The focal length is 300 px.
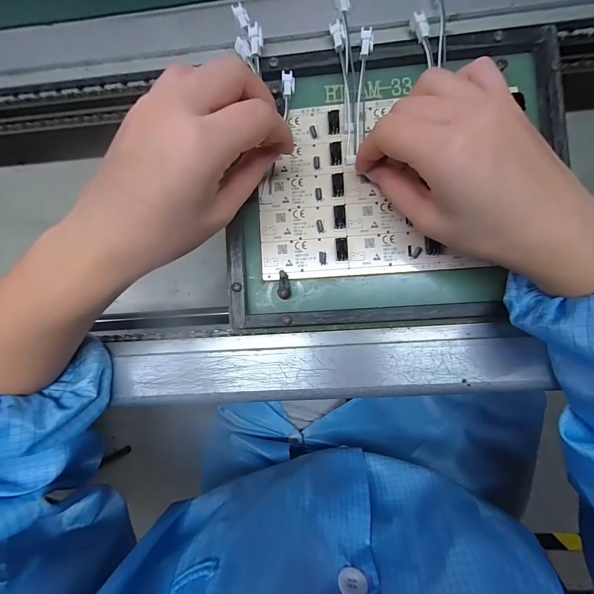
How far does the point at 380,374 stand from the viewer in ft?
0.684

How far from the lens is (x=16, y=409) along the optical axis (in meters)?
0.169

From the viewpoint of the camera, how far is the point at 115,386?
0.220 meters

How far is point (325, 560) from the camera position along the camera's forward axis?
0.697 feet

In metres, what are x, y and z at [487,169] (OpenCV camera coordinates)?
(0.090, -0.060, 0.142)

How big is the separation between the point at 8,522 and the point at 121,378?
0.095 metres

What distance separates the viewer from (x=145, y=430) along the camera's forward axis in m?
1.008

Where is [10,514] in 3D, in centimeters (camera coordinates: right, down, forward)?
(-17.2, 13.1, 18.0)

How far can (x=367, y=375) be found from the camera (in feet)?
0.686

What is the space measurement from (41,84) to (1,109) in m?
0.051

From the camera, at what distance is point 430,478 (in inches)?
10.65

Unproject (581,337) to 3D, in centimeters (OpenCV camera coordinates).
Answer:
(13.7, 1.9, 14.4)

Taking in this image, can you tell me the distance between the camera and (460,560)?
0.678ft

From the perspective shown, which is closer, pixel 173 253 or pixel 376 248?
pixel 173 253

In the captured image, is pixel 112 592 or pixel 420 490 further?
pixel 420 490

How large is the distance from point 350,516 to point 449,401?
25.4 cm

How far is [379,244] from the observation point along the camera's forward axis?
222mm

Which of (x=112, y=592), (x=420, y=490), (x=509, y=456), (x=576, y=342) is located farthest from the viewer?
(x=509, y=456)

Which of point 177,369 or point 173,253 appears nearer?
point 173,253

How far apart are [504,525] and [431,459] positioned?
0.532 feet

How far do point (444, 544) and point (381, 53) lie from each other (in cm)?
36.3

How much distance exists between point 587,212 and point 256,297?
0.197 m

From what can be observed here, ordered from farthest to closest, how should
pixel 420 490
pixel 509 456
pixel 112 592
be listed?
pixel 509 456, pixel 420 490, pixel 112 592
